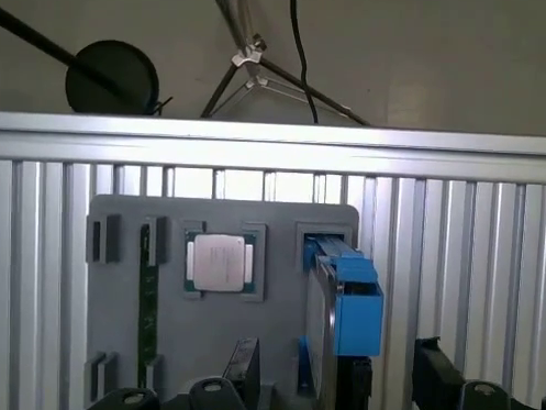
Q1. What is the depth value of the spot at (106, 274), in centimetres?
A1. 34.1 cm

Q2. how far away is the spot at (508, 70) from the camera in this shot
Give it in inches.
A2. 44.7 in

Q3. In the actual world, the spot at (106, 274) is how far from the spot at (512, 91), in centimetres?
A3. 116.1 cm

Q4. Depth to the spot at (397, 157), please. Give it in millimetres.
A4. 339 mm

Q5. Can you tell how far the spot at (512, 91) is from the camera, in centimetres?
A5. 113.2 cm

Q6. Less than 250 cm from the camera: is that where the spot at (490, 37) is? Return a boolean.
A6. true

